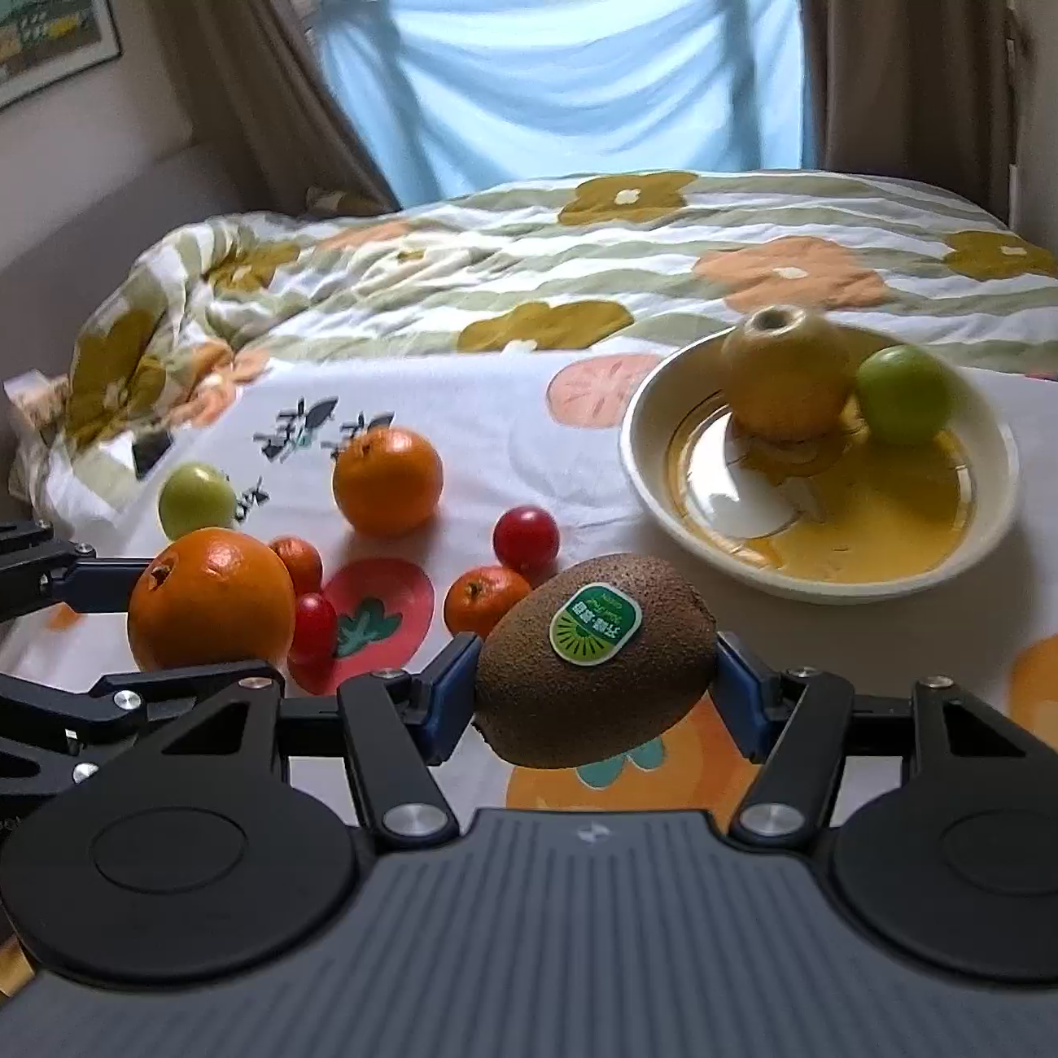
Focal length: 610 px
Does the kiwi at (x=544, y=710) measure over 34mm across? Return a boolean.
true

Keeping the kiwi where it is, which way must the green fruit at (x=901, y=383) be moved to reach it, right or left?
left

To end up at the green fruit at (x=901, y=383), does the kiwi have to move farther from the camera or closer to it?
farther

Direction in the image for moving the kiwi to the green fruit at (x=901, y=383)? Answer up or down.
up

